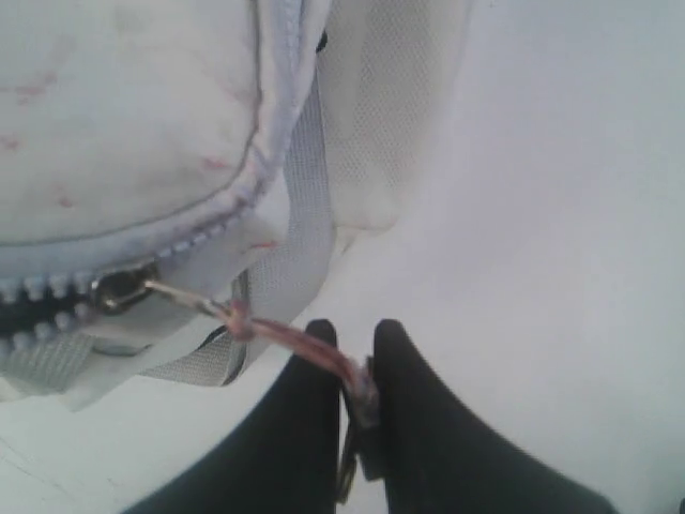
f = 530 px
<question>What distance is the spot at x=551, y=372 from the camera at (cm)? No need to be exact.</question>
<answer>29</answer>
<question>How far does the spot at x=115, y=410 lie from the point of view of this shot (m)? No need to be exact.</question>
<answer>0.24</answer>
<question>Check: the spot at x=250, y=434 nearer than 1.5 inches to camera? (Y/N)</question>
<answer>N</answer>
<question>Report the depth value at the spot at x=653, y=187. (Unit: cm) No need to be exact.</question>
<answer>28</answer>
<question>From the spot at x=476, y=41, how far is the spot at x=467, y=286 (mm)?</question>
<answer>119</answer>
